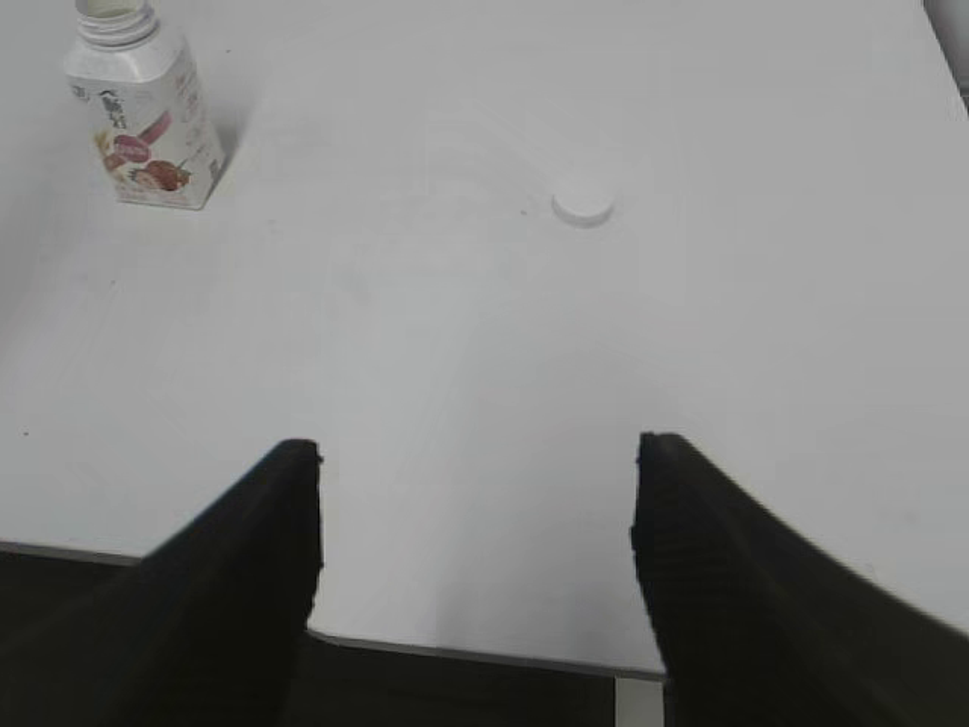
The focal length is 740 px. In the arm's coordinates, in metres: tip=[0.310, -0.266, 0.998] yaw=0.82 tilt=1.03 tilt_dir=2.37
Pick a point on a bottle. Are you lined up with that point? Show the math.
Bottle: pixel (129, 67)
Spot straight below the gripper: (454, 715)
Offset right in the picture ≈ -0.172 m
Offset up in the picture ≈ 0.295 m
Picture right, in the arm's axes = (cos(yaw), sin(yaw)) = (cos(0.82), sin(0.82)) = (0.682, 0.731)
Picture up, in the arm's axes = (-sin(yaw), cos(yaw)) = (-0.731, 0.682)
Move = offset right × picture right + offset up × picture up = -0.172 × (0.682, 0.731) + 0.295 × (-0.731, 0.682) = (-0.333, 0.075) m
New position = tip + move = (0.310, -0.266) + (-0.333, 0.075) = (-0.023, -0.191) m
Length of the move = √((-0.333)² + 0.075²) = 0.341 m
Lined up (within 0.02 m)? 0.341 ≥ 0.02, so no
